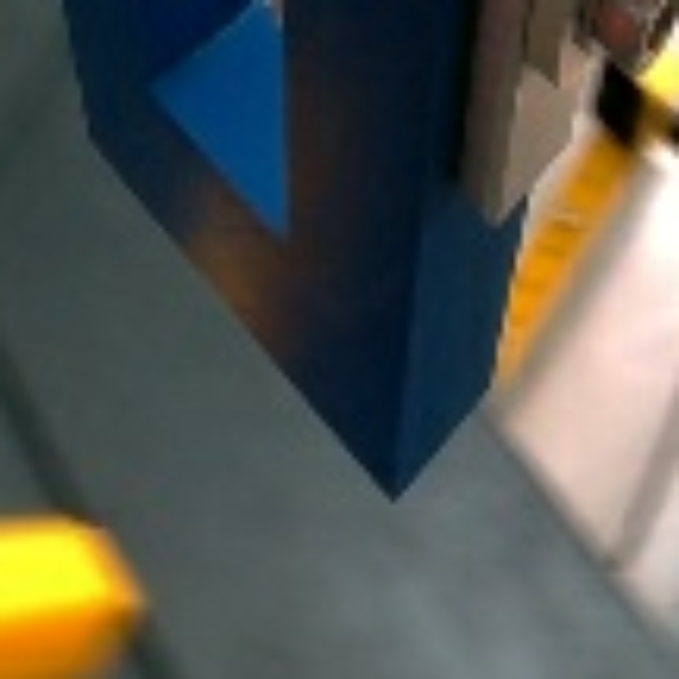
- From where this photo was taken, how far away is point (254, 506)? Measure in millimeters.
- Somewhere near 516 millimeters.
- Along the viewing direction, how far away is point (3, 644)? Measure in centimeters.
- It's roughly 39.5 centimeters from the lens.
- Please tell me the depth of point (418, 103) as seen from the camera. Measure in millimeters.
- About 129 millimeters from the camera.
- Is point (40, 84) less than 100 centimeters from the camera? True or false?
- true
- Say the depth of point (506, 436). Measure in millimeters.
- Point (506, 436) sits about 542 millimeters away.
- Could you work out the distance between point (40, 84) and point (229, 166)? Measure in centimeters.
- Somewhere around 50.0 centimeters.
